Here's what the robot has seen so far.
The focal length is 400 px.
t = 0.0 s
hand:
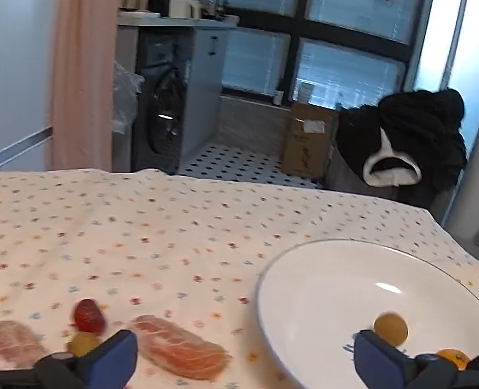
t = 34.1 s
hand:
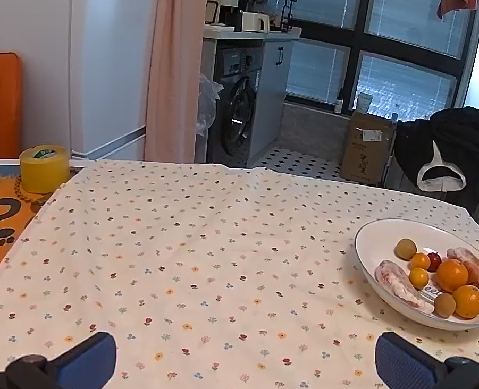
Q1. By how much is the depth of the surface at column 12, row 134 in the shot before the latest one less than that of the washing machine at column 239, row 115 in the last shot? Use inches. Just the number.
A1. 46.5

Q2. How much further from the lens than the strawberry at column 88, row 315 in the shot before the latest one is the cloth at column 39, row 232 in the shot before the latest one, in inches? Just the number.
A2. 4.2

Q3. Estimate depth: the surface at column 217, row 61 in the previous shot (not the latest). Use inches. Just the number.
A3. 99.5

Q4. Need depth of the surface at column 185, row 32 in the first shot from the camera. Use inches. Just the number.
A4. 74.7

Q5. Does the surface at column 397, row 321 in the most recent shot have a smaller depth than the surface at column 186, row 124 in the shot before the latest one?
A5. yep

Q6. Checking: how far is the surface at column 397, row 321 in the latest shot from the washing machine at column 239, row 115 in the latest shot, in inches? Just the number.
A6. 72.5

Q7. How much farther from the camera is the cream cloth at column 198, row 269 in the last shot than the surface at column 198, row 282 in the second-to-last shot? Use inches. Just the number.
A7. 3.9

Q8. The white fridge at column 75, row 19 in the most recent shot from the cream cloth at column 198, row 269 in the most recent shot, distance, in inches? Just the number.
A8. 33.1

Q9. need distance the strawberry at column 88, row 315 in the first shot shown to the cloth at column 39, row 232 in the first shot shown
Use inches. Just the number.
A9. 5.8

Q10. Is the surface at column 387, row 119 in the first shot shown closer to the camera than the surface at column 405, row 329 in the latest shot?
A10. nope

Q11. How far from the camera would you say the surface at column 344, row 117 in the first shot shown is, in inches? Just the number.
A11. 48.3

